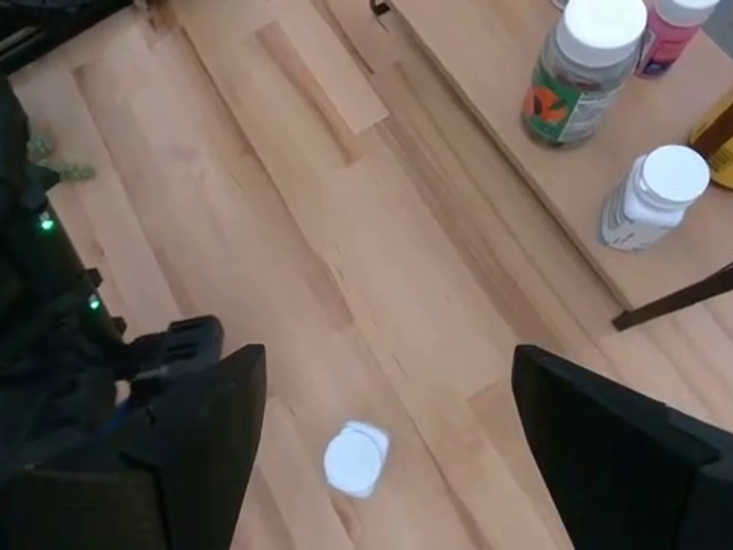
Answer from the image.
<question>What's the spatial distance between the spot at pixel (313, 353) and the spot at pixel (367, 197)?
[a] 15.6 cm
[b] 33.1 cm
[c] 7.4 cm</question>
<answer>[a]</answer>
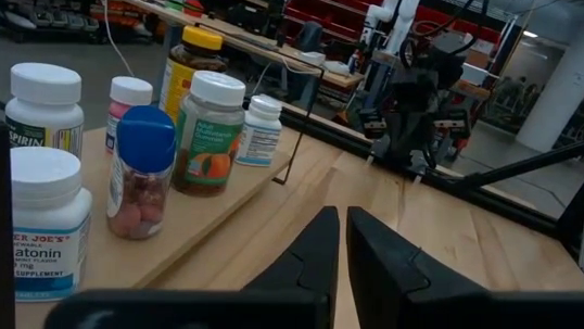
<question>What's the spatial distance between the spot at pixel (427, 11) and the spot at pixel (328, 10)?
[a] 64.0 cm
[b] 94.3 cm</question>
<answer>[b]</answer>
